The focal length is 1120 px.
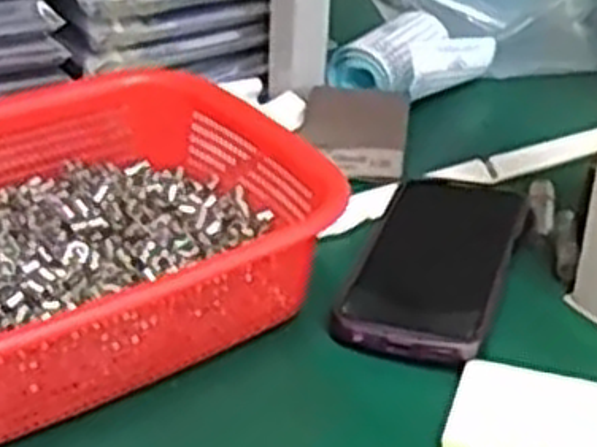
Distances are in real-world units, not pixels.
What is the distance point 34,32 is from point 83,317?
300 mm

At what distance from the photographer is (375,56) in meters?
0.815

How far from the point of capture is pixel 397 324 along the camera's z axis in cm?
57.2

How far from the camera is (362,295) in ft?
1.914

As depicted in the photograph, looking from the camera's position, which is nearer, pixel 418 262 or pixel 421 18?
pixel 418 262

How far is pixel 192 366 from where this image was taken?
550 millimetres

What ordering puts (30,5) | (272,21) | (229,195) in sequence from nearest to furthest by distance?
(229,195) < (30,5) < (272,21)

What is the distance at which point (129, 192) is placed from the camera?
63.3cm

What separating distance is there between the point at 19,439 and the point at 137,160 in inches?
9.03

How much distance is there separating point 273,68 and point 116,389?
35.8 cm

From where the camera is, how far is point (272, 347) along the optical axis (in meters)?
0.571

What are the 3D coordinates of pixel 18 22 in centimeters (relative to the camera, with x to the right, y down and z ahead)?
(-17.9, -12.8, 70.8)

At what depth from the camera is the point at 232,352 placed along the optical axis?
56.2 cm

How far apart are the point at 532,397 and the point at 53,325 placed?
0.738ft

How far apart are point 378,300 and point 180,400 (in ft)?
0.387

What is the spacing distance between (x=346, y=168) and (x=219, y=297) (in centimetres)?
21.8

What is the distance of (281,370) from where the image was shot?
558 millimetres

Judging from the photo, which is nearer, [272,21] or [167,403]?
[167,403]

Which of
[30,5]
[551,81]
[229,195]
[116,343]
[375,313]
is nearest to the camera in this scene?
[116,343]

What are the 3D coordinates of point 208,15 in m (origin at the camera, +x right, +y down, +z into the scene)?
(-0.062, -0.145, 0.774)

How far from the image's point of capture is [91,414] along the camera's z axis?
52.1cm

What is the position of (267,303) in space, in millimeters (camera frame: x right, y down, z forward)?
(-15, 39, 550)

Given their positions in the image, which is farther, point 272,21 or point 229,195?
point 272,21
